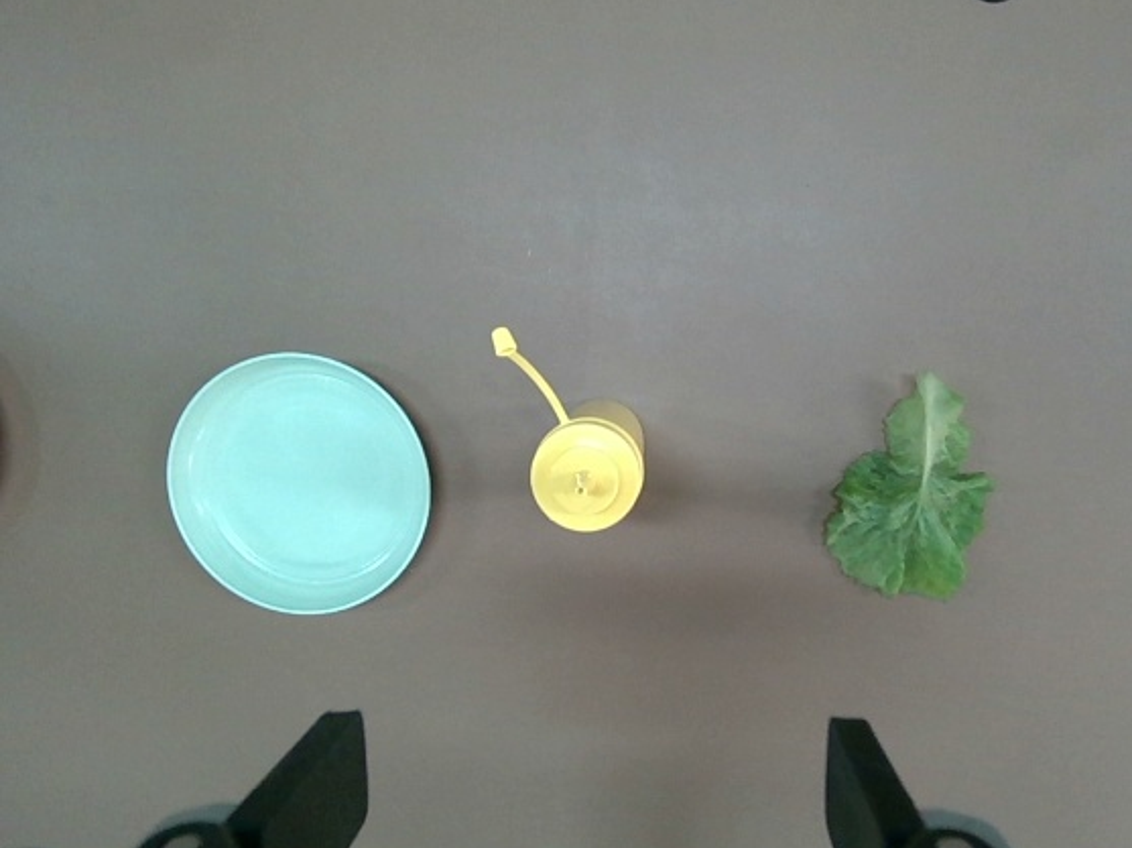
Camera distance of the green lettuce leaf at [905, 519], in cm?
58.5
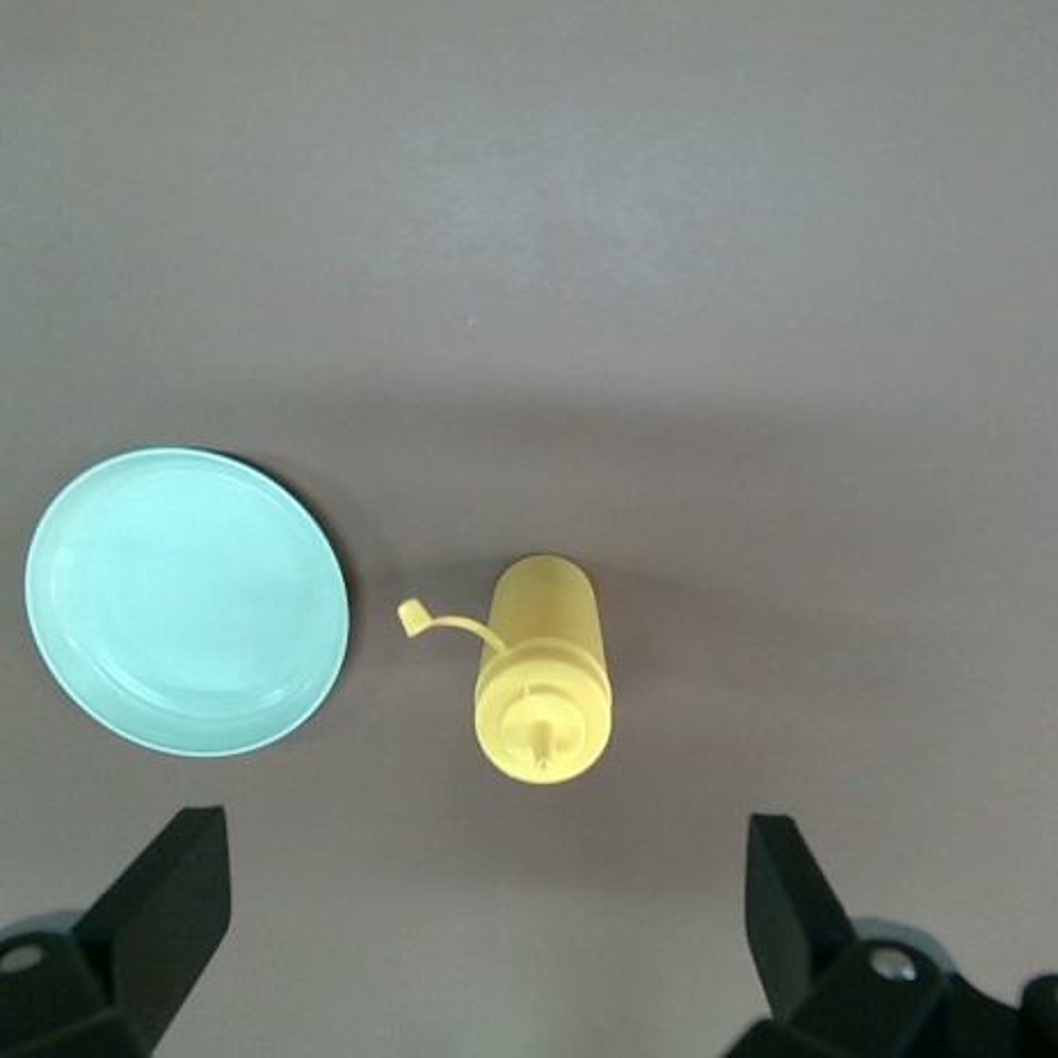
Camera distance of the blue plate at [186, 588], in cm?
55.0
